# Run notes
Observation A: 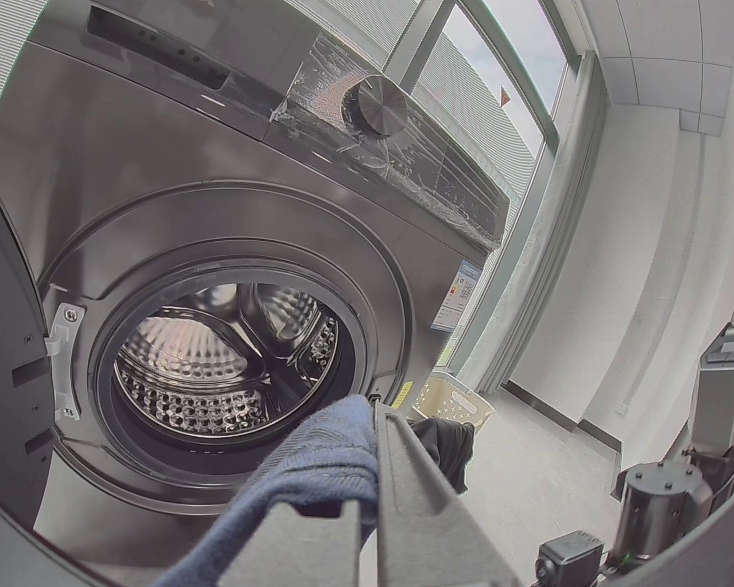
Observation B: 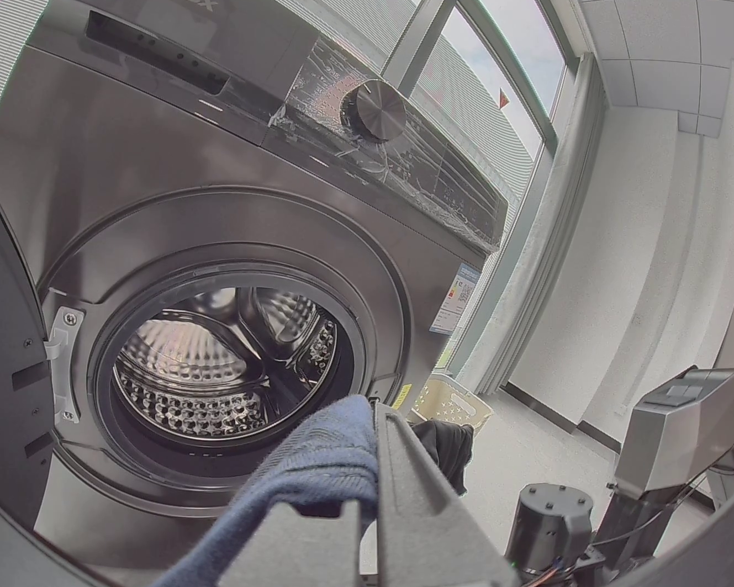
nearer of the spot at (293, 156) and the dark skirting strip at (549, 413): The spot at (293, 156)
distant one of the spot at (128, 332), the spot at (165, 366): The spot at (165, 366)
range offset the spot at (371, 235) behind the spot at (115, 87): 17.3 centimeters
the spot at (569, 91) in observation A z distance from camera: 150.1 centimeters
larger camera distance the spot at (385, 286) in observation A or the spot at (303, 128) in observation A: The spot at (385, 286) in observation A
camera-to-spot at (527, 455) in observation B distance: 142.4 centimeters
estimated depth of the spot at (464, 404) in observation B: 93.5 centimeters
